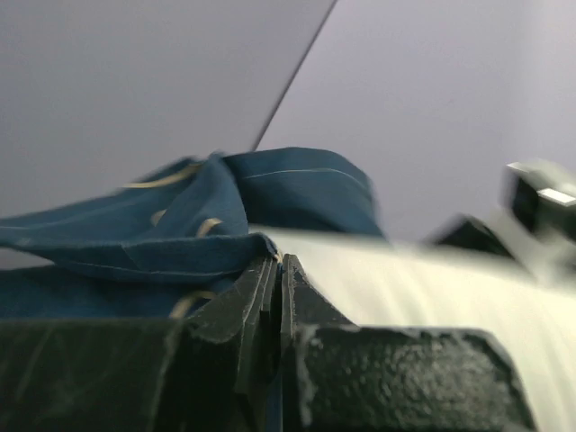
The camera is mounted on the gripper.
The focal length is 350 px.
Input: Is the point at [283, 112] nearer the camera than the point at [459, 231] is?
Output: no
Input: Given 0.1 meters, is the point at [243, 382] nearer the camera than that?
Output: yes
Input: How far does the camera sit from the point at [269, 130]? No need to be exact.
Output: 0.74 meters
